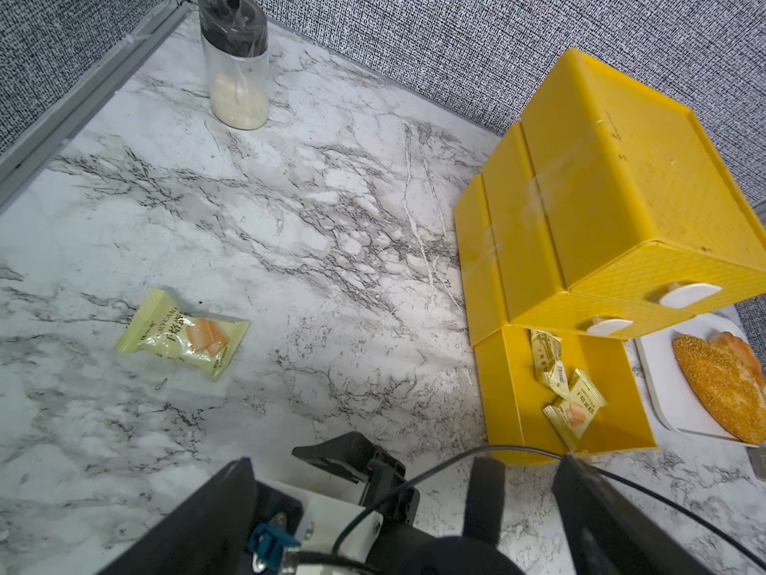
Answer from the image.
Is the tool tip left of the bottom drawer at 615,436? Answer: Yes.
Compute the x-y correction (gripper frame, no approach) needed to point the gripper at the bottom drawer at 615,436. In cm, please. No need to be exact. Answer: Right: 26 centimetres and down: 24 centimetres.
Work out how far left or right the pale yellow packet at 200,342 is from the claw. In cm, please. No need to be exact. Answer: Left: 16 centimetres.
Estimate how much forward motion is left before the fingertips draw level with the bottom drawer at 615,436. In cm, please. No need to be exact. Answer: 21 centimetres.
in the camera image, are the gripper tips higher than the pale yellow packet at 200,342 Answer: No.
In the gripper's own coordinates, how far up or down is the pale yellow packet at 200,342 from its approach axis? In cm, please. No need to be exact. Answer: Down: 7 centimetres.
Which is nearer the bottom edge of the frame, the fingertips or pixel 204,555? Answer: Pixel 204,555.
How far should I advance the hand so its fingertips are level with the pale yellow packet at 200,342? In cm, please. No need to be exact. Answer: 16 centimetres.
